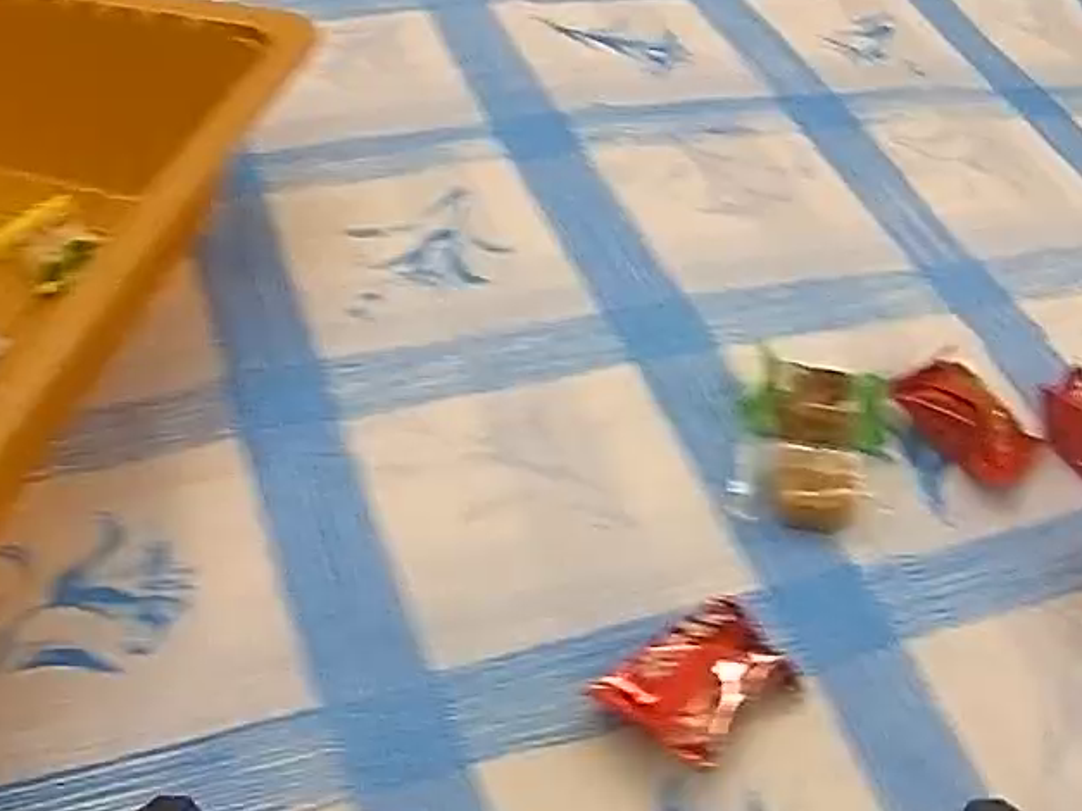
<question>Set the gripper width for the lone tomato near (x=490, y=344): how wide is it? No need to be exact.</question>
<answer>I don't see the lone tomato anywhere in the frame.</answer>
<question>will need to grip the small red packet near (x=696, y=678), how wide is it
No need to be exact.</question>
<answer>3 cm</answer>
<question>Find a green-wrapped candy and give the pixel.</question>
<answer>(x=817, y=411)</answer>
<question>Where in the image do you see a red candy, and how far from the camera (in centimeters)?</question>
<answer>(x=962, y=421), 37 cm</answer>
